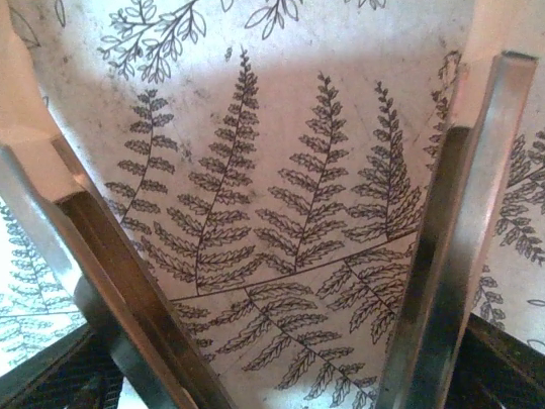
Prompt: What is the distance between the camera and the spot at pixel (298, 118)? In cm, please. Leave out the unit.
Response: 8.7

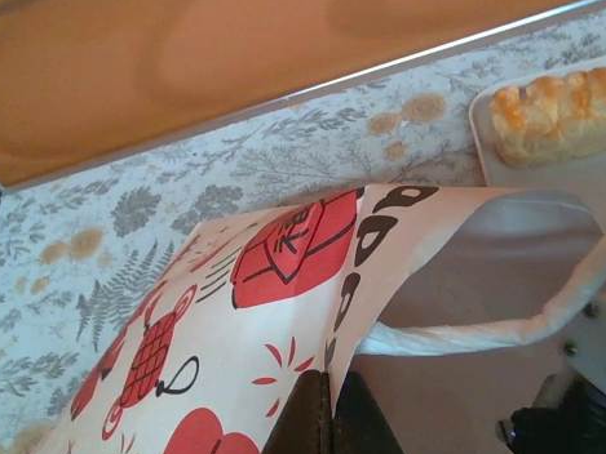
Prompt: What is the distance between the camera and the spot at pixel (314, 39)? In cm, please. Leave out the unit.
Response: 52.0

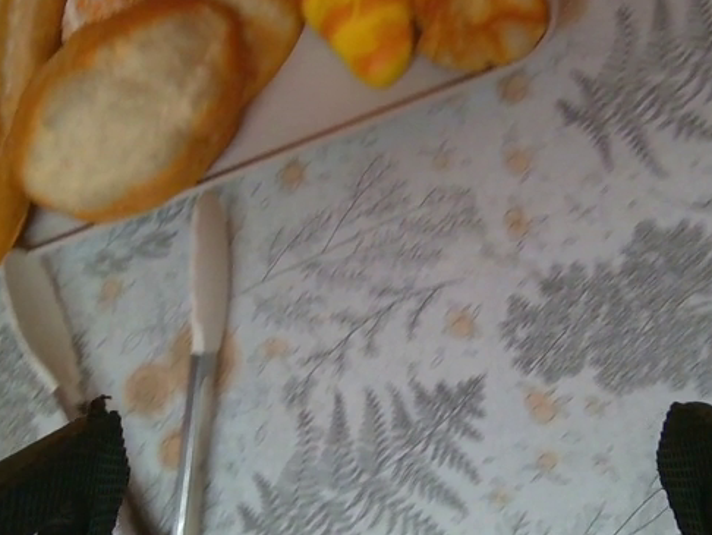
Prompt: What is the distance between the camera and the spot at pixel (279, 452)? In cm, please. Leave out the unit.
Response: 32.5

